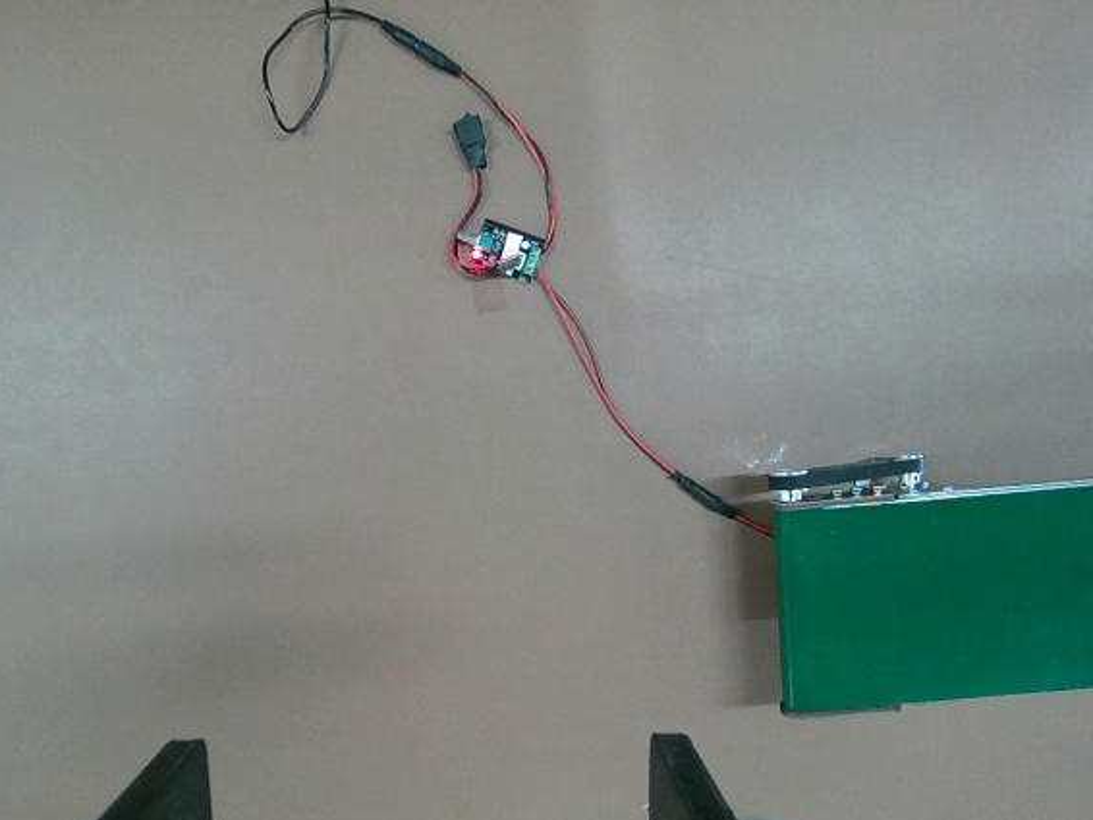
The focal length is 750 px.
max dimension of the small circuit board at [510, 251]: 5.2 centimeters
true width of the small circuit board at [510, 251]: 3.6 centimeters
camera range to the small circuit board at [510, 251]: 56.4 centimeters
